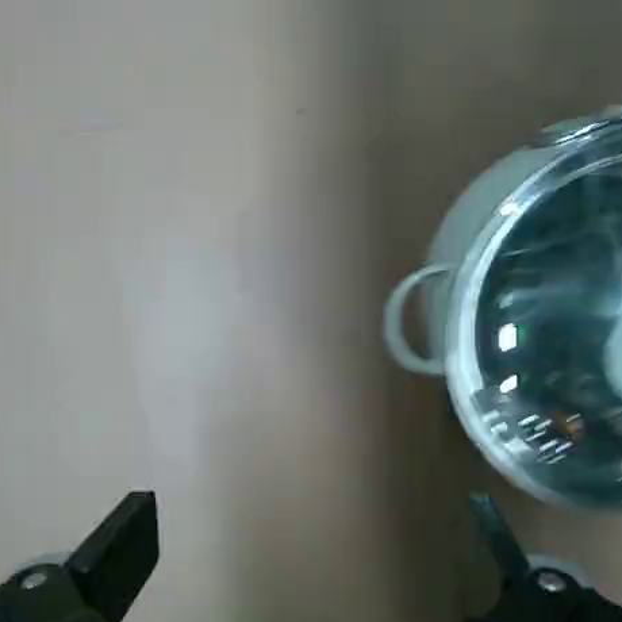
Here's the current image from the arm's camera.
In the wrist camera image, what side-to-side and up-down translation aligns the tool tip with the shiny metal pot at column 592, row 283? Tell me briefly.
171mm right and 58mm up, then it's aligned.

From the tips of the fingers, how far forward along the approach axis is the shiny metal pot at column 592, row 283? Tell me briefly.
Close to 203mm.

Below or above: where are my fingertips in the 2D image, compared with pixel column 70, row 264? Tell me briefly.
In the 2D image, the fingertips are below pixel column 70, row 264.

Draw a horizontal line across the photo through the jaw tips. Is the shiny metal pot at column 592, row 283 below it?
No.

